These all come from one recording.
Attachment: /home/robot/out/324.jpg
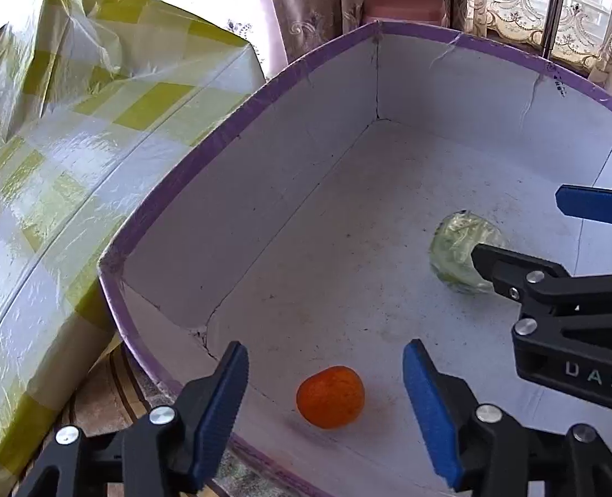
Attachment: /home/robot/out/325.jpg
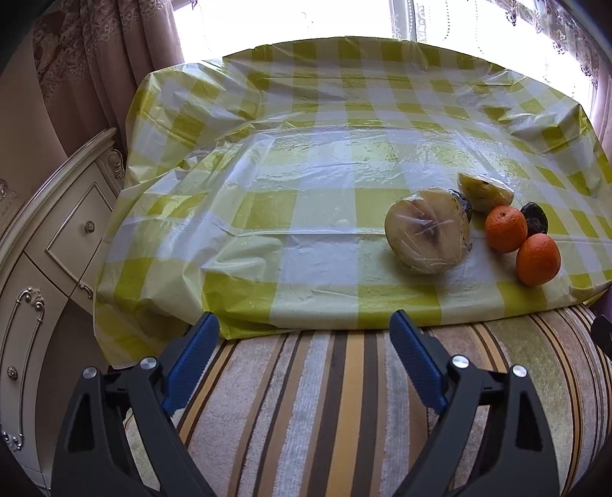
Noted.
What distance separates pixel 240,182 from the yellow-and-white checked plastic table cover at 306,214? ~9.4 cm.
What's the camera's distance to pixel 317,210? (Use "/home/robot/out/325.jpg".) ~21.3 cm.
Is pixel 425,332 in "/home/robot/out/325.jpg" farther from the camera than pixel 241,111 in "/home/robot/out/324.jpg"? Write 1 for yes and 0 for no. 0
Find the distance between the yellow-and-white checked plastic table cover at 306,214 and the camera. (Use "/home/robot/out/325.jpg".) ~21.1 cm.
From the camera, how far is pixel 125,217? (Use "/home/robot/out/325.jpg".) ~23.2 cm.
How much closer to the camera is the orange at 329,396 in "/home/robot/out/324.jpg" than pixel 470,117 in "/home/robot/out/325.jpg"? 18.0 cm.
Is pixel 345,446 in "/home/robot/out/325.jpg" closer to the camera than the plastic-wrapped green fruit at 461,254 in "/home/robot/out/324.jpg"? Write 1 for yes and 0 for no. 1
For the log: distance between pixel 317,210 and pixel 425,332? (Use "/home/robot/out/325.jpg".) ~13.9 cm.
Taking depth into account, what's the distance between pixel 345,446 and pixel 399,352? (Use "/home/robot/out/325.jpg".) ~5.1 cm.
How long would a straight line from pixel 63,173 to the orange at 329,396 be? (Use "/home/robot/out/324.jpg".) ~25.1 cm.
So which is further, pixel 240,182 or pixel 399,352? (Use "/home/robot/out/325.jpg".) Pixel 240,182.
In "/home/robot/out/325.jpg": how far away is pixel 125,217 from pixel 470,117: ~65.0 cm.
